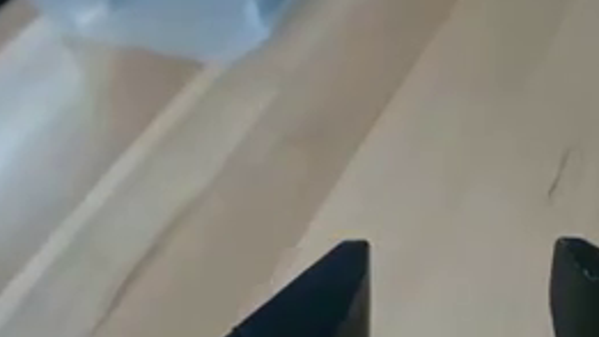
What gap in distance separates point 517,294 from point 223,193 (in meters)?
0.117

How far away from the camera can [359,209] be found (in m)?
0.265

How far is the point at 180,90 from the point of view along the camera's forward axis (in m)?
0.334

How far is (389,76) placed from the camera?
0.306 meters

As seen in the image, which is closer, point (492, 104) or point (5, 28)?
point (492, 104)

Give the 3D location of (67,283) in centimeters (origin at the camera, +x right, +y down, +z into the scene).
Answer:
(-8.1, 4.1, 27.8)

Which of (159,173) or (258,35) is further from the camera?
(258,35)

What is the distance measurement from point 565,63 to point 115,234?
7.31 inches

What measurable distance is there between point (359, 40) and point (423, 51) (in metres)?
0.031

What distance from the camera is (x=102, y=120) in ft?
1.093

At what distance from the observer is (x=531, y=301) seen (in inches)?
8.79

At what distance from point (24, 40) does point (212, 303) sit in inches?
8.10

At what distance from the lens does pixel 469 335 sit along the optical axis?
0.222 m

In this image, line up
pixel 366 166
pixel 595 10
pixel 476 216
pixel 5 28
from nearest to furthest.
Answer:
pixel 476 216, pixel 366 166, pixel 595 10, pixel 5 28

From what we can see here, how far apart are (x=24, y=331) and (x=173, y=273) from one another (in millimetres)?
54

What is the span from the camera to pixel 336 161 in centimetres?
28.3

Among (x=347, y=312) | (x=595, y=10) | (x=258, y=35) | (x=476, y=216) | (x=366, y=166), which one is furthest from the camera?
(x=258, y=35)

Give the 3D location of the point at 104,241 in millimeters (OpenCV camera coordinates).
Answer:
(-71, 27, 287)

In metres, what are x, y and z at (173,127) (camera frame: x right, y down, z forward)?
(-0.052, -0.017, 0.319)

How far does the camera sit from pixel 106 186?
0.305 metres

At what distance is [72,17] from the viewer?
36.0 centimetres

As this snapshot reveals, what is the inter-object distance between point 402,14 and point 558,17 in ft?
0.226

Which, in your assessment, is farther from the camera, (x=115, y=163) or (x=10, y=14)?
(x=10, y=14)
